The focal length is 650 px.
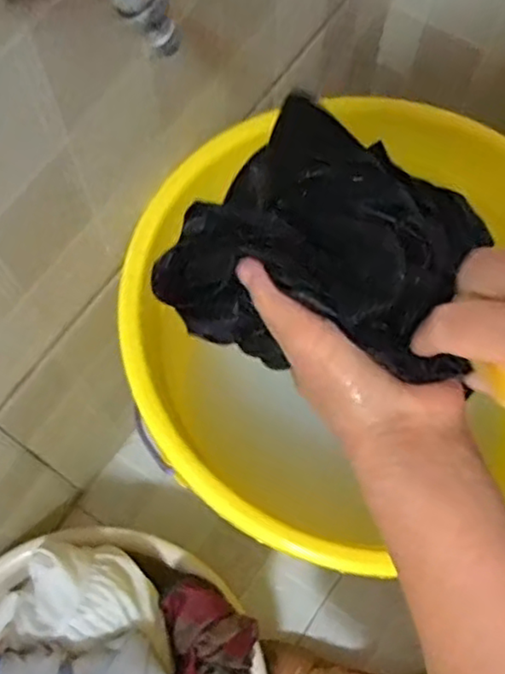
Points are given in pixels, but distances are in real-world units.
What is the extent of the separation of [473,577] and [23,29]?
0.316m

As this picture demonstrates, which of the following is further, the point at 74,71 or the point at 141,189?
the point at 141,189

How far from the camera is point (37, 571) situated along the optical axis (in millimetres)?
551

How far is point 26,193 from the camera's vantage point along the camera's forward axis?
388mm

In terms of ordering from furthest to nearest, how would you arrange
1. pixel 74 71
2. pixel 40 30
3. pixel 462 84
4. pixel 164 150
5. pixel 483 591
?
pixel 462 84, pixel 164 150, pixel 74 71, pixel 40 30, pixel 483 591

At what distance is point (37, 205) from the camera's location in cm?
40.2

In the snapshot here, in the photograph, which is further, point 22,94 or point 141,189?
point 141,189

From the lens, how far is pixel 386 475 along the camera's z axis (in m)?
0.285

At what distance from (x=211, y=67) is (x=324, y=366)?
27.9 cm

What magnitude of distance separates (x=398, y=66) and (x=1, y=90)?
58.3cm

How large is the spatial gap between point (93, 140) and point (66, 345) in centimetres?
17.4

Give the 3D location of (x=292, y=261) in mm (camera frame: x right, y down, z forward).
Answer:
(19, -35, 327)

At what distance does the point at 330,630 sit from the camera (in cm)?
69.4

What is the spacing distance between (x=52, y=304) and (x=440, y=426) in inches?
11.17

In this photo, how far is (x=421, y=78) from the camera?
800mm

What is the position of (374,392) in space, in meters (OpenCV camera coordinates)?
(0.055, 0.026, 0.300)

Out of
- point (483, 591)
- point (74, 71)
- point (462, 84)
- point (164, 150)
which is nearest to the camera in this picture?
point (483, 591)

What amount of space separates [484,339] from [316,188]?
5.33 inches

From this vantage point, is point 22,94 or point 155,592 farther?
point 155,592

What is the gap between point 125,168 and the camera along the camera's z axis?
0.469 meters

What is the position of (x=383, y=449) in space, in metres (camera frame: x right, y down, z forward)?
(0.058, 0.051, 0.289)

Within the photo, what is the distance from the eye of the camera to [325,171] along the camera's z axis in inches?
14.28

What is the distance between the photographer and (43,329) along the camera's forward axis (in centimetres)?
46.5
